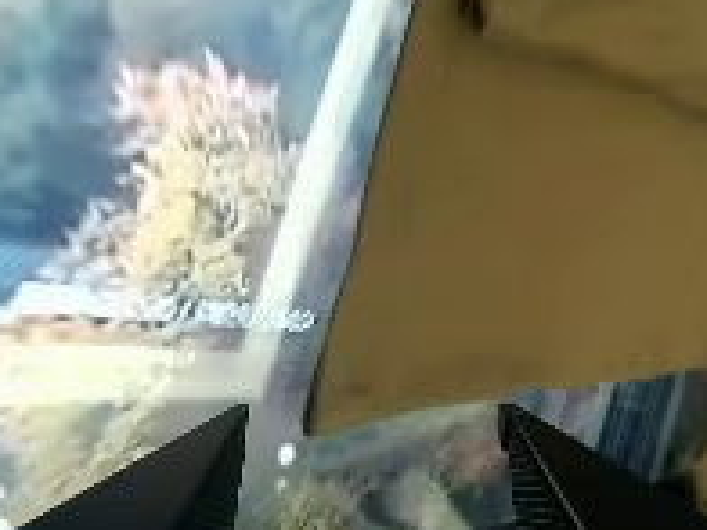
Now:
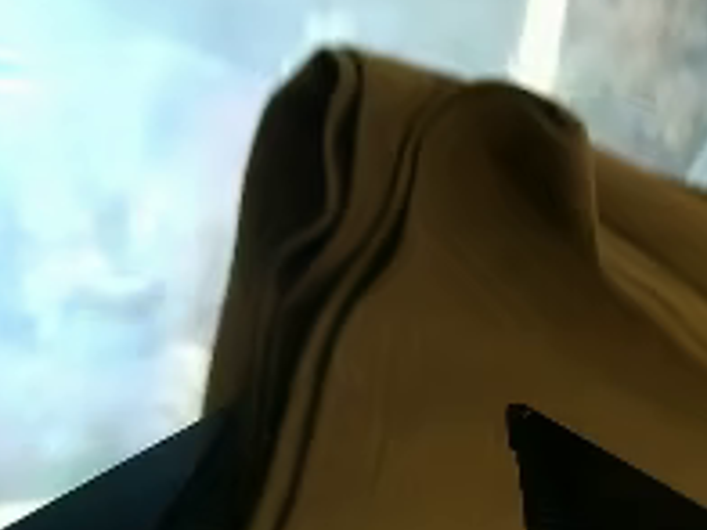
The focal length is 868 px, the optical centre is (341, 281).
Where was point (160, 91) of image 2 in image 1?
out of view
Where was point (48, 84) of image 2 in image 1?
out of view
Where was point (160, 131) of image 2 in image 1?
out of view
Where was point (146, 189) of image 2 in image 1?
out of view
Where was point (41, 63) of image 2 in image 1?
out of view
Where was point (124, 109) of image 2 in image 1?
out of view
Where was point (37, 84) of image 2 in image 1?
out of view
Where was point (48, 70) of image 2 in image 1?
out of view
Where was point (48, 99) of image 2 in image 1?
out of view
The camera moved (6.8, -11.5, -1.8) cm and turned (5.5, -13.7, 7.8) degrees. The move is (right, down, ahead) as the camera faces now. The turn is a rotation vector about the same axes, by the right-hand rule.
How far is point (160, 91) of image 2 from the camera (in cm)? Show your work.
In image 1: out of view, so can't triangulate
Estimated depth ≈ 18.8 cm
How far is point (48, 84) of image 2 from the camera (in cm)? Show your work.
In image 1: out of view, so can't triangulate
Estimated depth ≈ 17.5 cm
